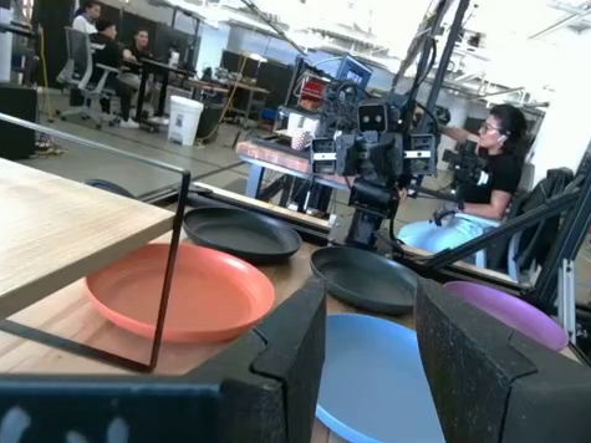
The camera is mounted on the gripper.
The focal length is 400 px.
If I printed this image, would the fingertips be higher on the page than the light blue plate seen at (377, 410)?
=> yes
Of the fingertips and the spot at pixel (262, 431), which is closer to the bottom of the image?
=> the spot at pixel (262, 431)
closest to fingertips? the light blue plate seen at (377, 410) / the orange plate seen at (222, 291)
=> light blue plate
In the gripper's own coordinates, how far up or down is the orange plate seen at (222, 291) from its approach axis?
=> 18.6 cm down
